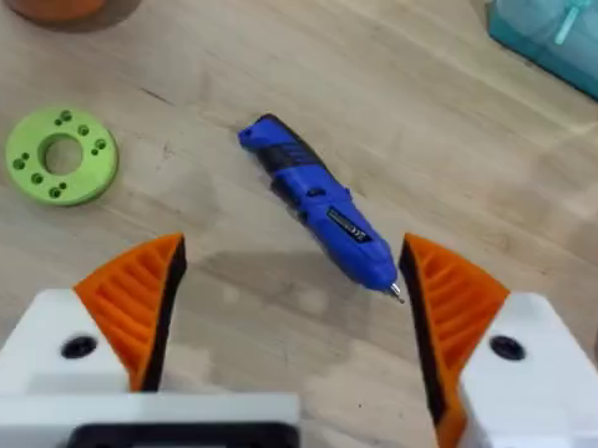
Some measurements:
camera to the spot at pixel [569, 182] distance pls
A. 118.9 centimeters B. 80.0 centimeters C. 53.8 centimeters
C

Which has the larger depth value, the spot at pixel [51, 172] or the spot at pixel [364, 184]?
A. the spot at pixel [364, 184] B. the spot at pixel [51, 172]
A

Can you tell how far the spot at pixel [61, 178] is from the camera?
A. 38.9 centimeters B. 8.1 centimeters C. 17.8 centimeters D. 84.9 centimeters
A

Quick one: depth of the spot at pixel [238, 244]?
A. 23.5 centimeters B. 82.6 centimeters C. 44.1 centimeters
C

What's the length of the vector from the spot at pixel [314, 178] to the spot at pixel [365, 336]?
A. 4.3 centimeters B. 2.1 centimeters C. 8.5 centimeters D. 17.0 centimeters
D

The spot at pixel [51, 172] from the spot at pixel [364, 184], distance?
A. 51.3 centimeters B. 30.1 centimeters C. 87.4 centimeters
B

